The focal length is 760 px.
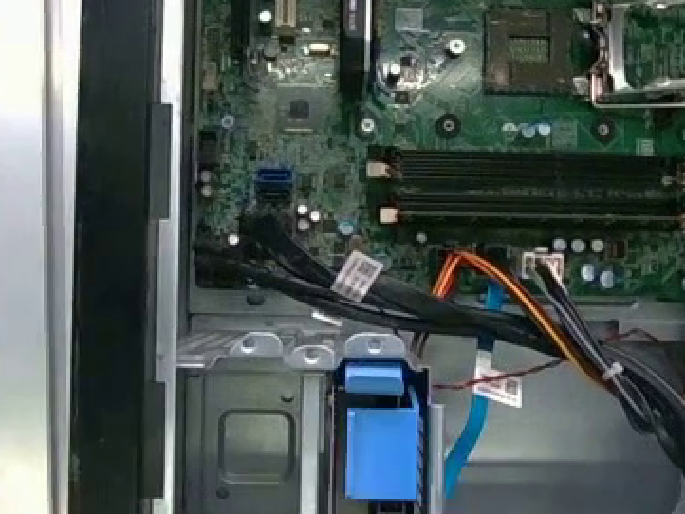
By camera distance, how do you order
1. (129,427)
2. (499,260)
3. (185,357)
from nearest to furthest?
(129,427)
(185,357)
(499,260)

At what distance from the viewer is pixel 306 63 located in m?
0.365

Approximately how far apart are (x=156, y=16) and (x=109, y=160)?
4.3cm

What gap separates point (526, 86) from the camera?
0.366m

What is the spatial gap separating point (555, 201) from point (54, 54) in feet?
0.854

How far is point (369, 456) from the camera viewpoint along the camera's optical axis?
21.9 centimetres

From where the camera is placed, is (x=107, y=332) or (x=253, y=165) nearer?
(x=107, y=332)

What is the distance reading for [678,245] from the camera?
368 millimetres

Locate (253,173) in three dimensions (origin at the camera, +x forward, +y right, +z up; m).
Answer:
(0.362, -0.043, 0.040)

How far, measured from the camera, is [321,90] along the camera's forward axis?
365 mm

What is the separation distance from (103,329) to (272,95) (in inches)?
7.56

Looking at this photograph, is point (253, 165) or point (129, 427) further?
point (253, 165)

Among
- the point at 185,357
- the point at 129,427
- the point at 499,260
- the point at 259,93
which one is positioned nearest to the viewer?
the point at 129,427

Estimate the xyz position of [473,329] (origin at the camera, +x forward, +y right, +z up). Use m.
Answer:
(0.310, 0.054, -0.030)

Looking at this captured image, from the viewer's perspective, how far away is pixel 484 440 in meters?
0.379

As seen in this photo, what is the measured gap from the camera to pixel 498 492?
377 millimetres

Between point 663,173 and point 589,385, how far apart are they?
0.111 metres

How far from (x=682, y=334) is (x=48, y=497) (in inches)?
12.86

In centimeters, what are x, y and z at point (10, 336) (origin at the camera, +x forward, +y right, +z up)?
(37.7, -16.8, -4.0)

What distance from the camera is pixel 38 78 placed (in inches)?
15.01

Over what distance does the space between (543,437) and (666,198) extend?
0.432 feet

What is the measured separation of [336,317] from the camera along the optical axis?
312 mm

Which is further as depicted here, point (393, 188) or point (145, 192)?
point (393, 188)
